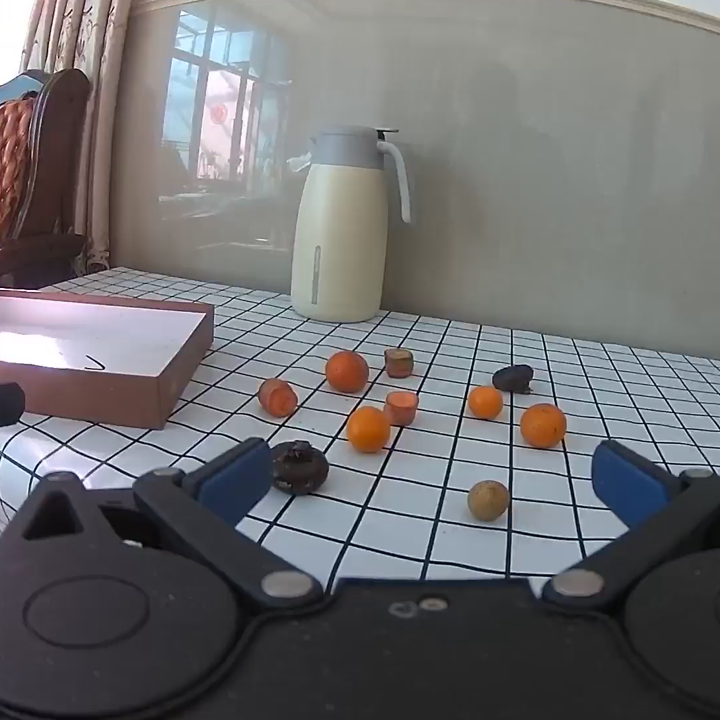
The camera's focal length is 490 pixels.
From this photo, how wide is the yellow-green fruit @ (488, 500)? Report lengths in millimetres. around 27 millimetres
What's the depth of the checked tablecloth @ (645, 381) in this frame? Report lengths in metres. around 0.589 metres
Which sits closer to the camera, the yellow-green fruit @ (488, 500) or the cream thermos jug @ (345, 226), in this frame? the yellow-green fruit
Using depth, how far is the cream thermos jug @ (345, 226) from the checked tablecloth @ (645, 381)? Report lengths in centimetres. around 44.0 centimetres
